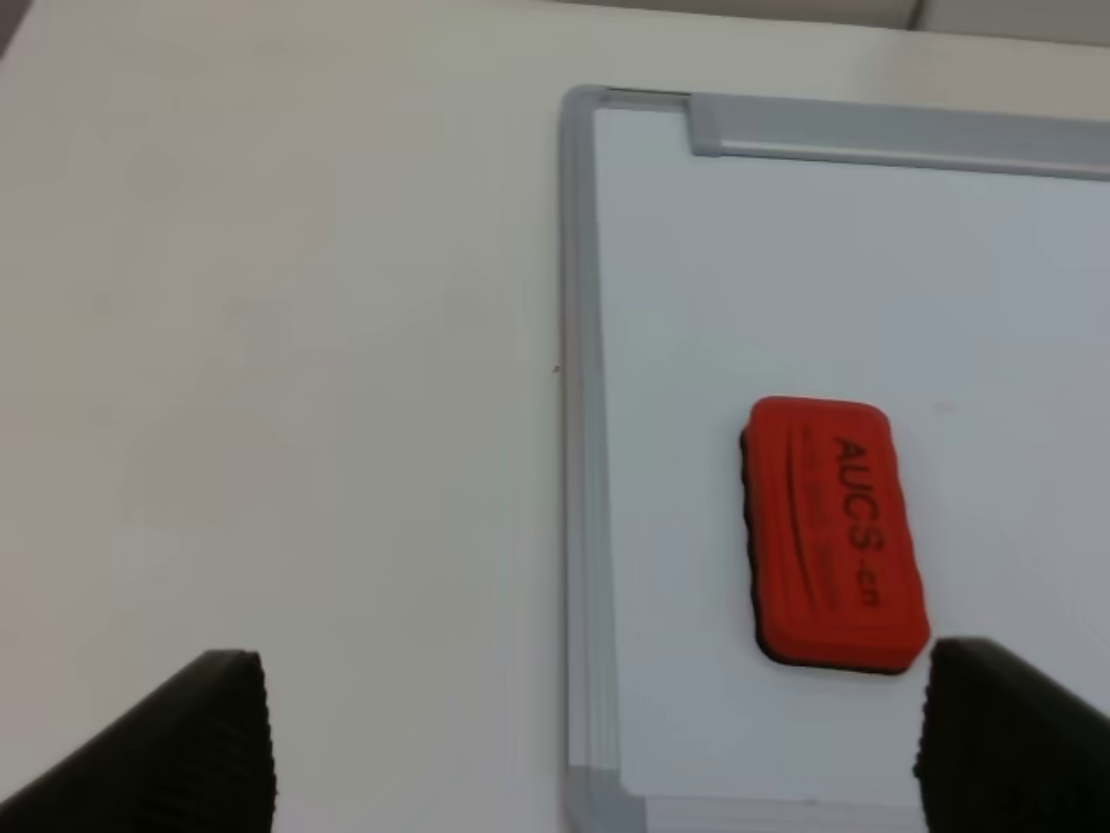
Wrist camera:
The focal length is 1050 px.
Of the two sideways gaps around the red eraser near [838, 597], is the gap to the left border the larger one? Return JSON.
Answer:
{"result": "yes"}
Suppose someone pokes the whiteboard near [933, 295] so it slides right in the picture; does it go away from the centre or toward the centre of the frame? Return JSON.
Answer:
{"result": "away from the centre"}
With pixel columns counted from the left edge, is the red eraser near [838, 597]'s column minus the centre column positive or negative? Return JSON.
Answer:
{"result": "positive"}
